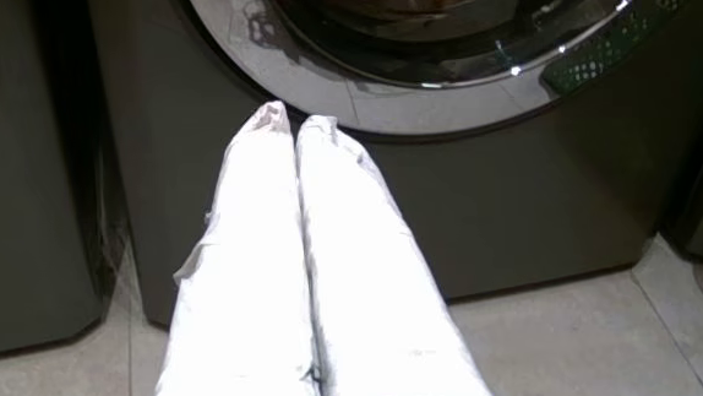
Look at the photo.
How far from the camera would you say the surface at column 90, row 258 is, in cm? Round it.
96 cm
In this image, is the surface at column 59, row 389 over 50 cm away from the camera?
yes
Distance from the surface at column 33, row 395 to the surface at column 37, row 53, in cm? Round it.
45 cm
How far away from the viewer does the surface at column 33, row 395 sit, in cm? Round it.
95 cm
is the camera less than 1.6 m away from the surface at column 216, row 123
yes
